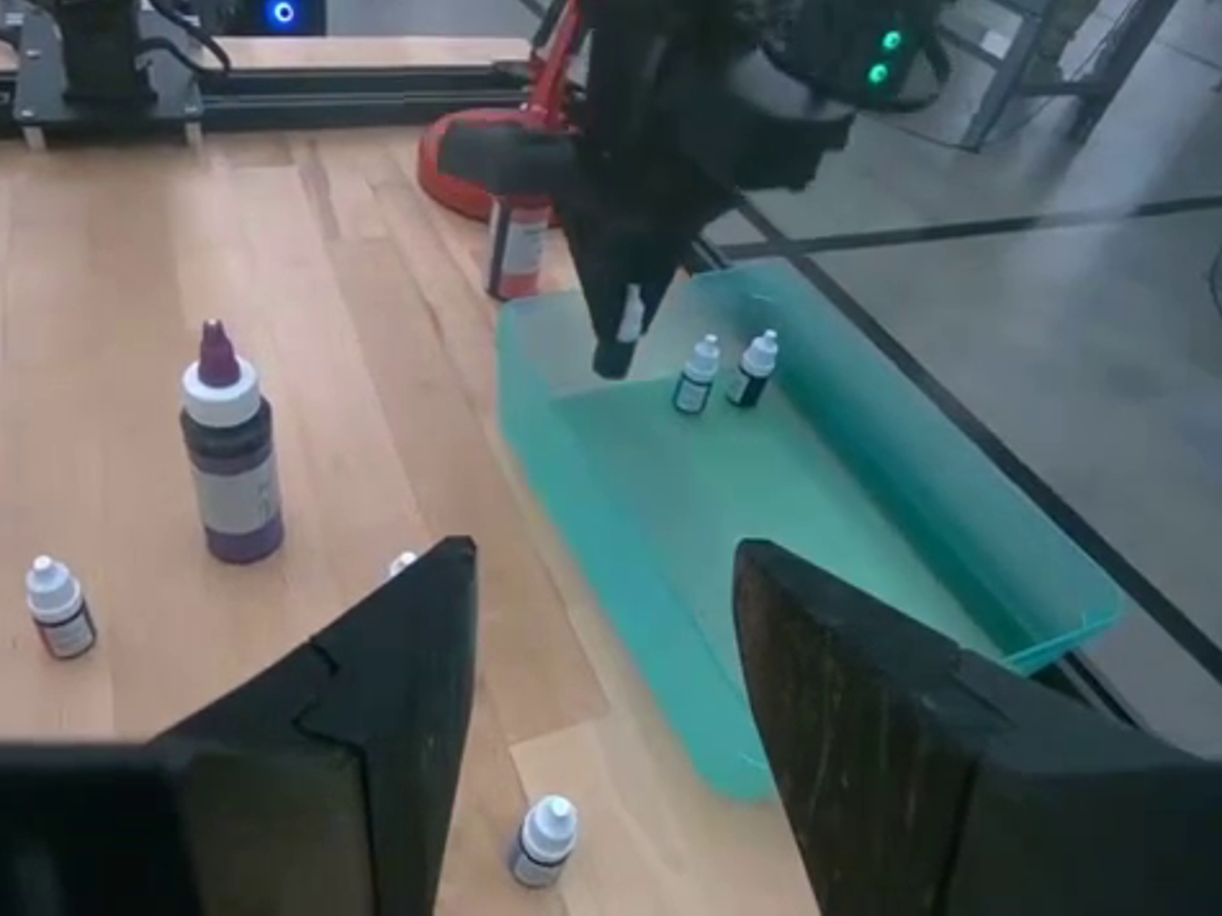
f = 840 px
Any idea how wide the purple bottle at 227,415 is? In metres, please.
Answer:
0.032
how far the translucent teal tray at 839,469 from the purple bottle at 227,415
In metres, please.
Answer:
0.325
